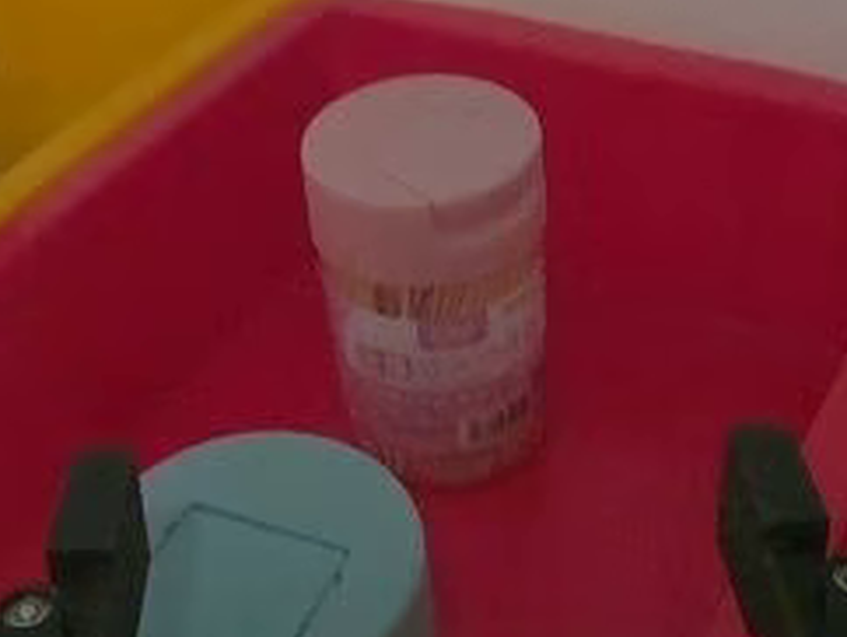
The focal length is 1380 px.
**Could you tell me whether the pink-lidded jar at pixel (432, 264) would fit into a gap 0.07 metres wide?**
yes

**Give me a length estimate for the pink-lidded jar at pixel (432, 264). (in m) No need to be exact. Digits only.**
0.09

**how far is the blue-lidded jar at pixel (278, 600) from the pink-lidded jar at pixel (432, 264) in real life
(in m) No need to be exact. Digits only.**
0.10

